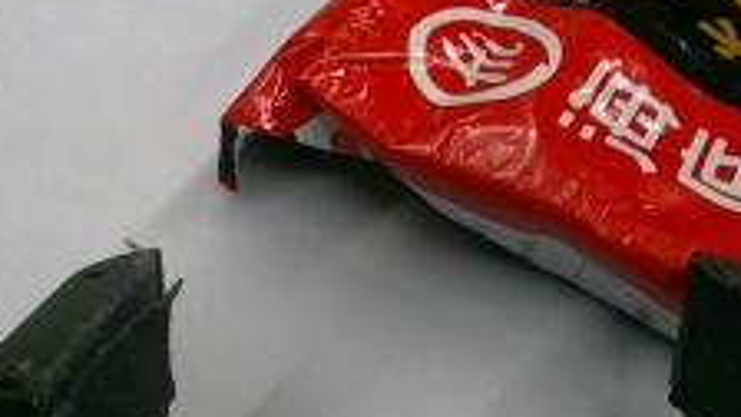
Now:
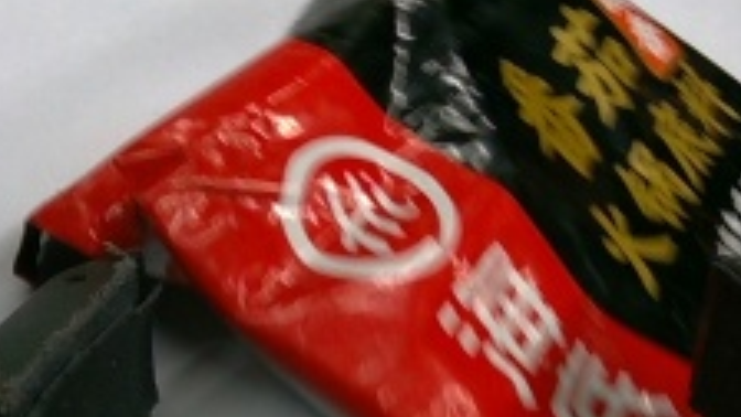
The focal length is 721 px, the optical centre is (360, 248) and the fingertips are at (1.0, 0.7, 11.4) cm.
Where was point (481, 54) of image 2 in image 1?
out of view
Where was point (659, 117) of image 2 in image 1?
out of view
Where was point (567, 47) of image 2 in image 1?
out of view
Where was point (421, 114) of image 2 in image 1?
out of view
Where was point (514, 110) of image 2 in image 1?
out of view
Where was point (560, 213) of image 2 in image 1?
[664, 28]
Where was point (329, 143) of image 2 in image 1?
[441, 14]
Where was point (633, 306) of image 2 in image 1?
out of view
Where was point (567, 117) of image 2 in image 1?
out of view
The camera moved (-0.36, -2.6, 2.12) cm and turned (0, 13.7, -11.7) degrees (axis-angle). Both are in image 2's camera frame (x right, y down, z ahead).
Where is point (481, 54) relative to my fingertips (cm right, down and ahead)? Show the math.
Match in image 1: out of view, so can't triangulate
Estimated depth ≈ 13.4 cm
Right of the camera = (x - centre x) * depth / focal length = (481 - 360) * 13.4 / 721 = 2.2 cm
Down from the camera = (y - centre y) * depth / focal length = (54 - 248) * 13.4 / 721 = -3.6 cm
Offset = (right, down, depth) - fingertips = (2.2, -3.6, 13.4) - (1.0, 0.7, 11.4) = (1.2, -4.3, 2.0) cm
Between the fingers? no
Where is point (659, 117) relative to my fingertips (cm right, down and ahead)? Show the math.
Match in image 1: out of view, so can't triangulate
Estimated depth ≈ 15.5 cm
Right of the camera = (x - centre x) * depth / focal length = (659 - 360) * 15.5 / 721 = 6.4 cm
Down from the camera = (y - centre y) * depth / focal length = (117 - 248) * 15.5 / 721 = -2.8 cm
Offset = (right, down, depth) - fingertips = (6.4, -2.8, 15.5) - (1.0, 0.7, 11.4) = (5.4, -3.5, 4.1) cm
Between the fingers? no
